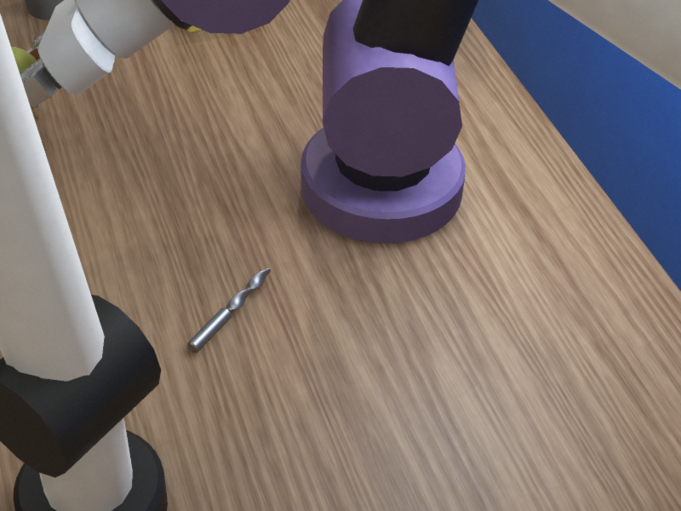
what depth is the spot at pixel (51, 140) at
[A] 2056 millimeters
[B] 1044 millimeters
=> B
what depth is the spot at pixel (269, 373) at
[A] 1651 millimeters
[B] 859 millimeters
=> B
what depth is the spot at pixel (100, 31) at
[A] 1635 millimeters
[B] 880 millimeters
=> B
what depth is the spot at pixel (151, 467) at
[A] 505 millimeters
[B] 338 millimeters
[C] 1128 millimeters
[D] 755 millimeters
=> D
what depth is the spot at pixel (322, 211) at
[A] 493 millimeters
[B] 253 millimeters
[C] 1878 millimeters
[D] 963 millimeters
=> D
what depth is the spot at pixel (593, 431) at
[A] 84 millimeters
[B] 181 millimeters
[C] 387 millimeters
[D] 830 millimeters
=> D
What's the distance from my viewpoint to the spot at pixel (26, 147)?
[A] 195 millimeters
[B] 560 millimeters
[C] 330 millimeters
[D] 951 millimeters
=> B
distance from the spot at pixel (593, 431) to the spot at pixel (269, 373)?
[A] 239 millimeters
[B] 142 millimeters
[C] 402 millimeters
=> A
